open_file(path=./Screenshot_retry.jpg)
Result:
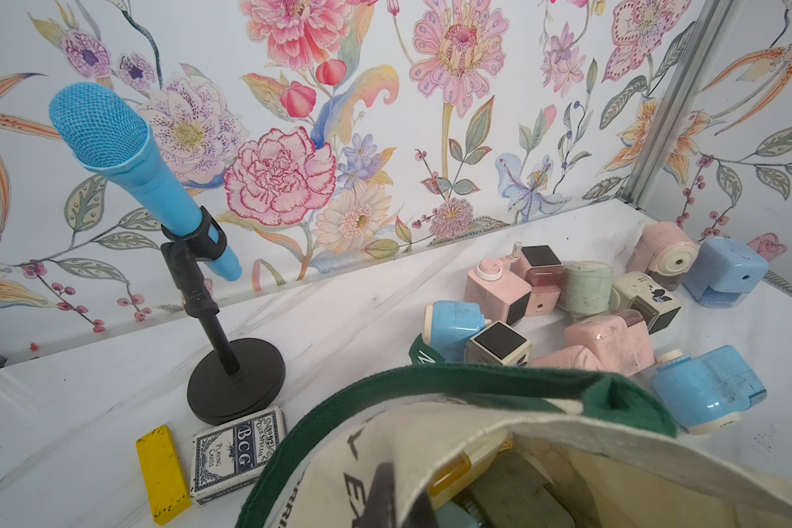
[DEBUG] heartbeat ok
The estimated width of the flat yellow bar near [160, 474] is 1.4in.
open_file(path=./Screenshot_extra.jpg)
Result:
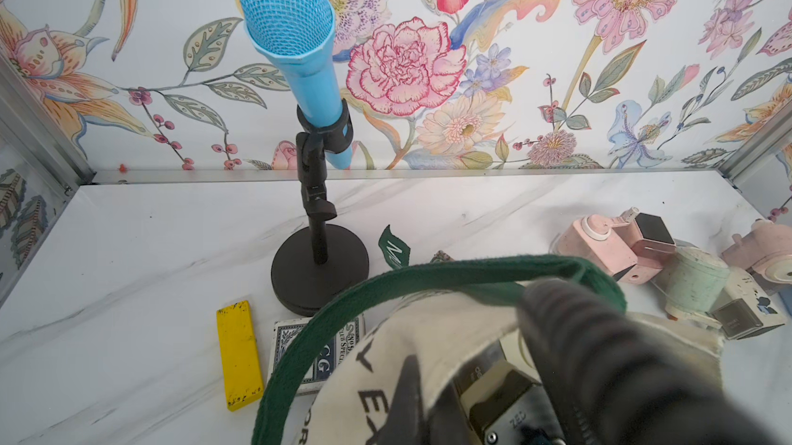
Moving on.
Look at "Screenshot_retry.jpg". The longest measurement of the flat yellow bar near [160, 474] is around 3.6in.
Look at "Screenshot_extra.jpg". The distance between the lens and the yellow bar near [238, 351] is 12.1in.
